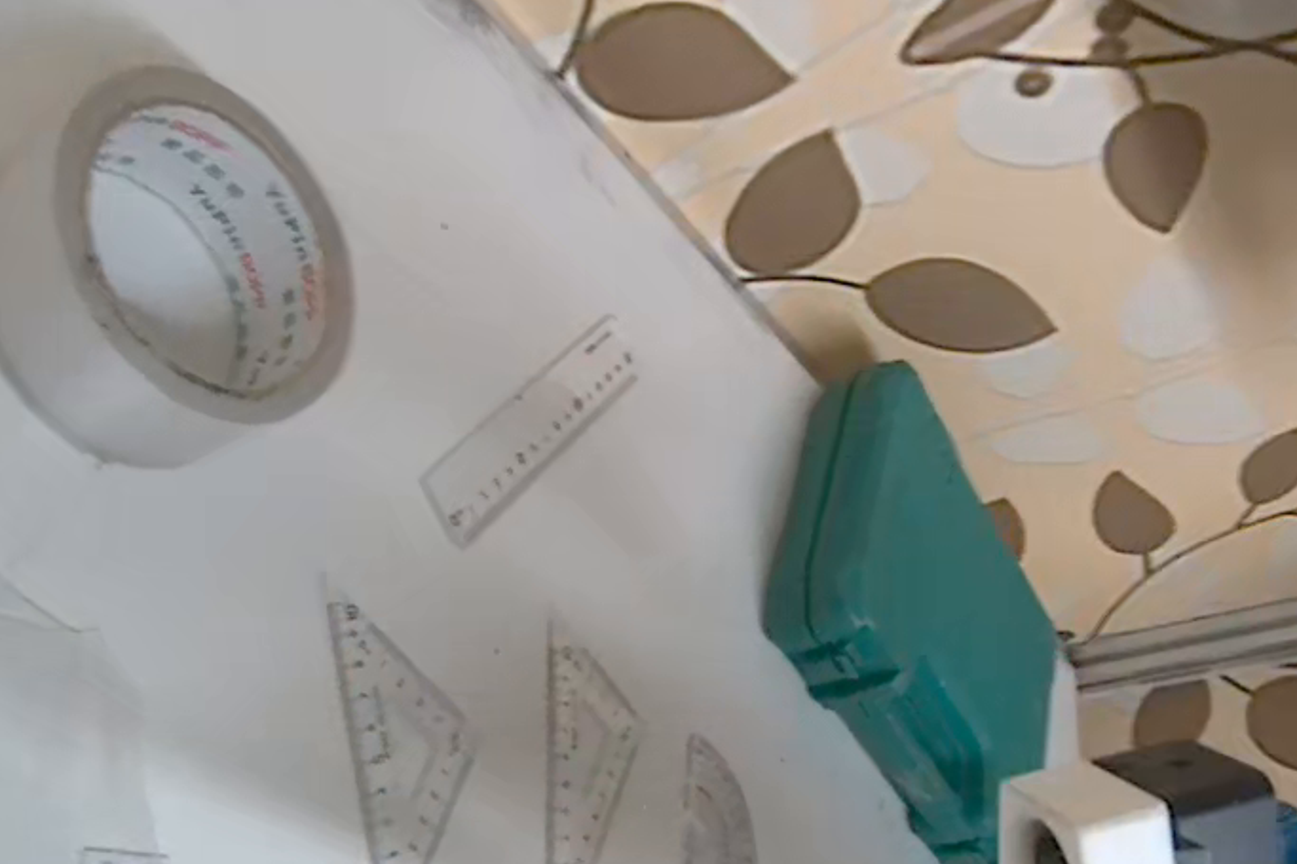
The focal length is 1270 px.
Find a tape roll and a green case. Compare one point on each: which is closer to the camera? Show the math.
Tape roll: pixel (152, 234), depth ≈ 39.4 cm
Green case: pixel (912, 629), depth ≈ 65.9 cm
Comparison: 39.4 < 65.9
Closer: tape roll
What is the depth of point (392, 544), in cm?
45.2
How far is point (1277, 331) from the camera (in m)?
0.74
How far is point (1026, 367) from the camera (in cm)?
78.6
